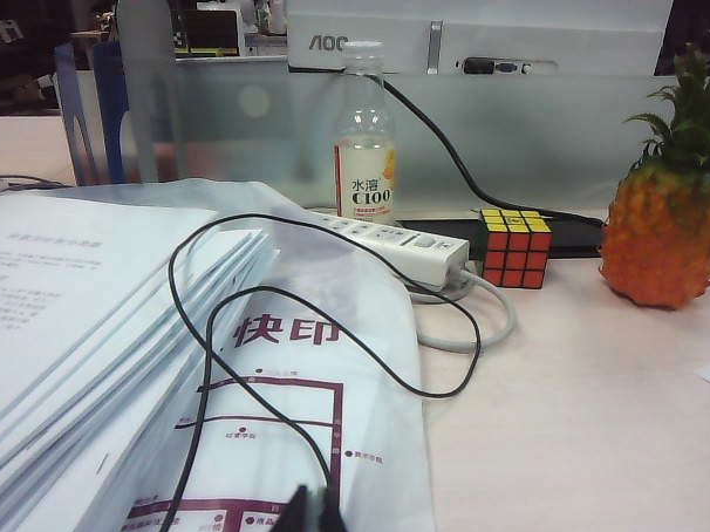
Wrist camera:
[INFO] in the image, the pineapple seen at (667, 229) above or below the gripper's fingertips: above
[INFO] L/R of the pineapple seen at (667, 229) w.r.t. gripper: right
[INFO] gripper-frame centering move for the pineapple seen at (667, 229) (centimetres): 25.1 to the right, then 9.4 down
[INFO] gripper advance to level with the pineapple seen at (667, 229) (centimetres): 34.0
